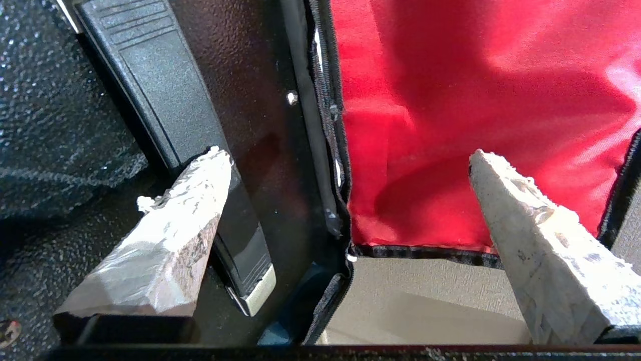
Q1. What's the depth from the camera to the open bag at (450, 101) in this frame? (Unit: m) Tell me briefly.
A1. Around 0.226m.

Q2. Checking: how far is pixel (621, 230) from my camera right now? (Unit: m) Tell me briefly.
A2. It's roughly 0.234m from the lens.

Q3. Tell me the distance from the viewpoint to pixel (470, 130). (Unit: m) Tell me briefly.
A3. That's 0.233m.

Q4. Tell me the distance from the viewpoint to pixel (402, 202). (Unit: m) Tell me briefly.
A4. About 0.275m from the camera.

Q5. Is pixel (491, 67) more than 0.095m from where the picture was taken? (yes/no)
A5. Yes.

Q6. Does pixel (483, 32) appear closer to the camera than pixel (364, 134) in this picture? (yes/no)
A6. Yes.

